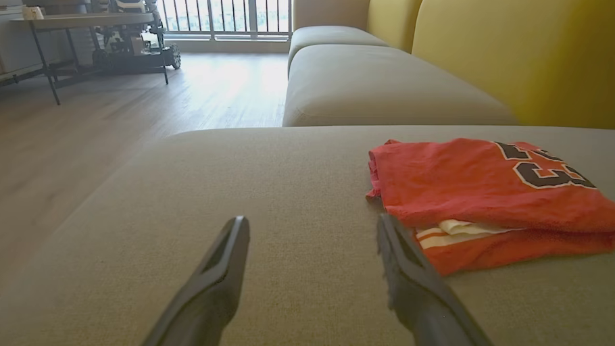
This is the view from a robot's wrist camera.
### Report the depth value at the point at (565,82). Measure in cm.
Close to 71.4 cm.

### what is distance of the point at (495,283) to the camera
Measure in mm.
It's 260 mm away.

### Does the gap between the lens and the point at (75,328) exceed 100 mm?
yes

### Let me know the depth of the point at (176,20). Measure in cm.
388.1 cm from the camera.

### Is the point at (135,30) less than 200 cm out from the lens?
no

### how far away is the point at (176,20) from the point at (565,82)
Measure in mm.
~4133 mm

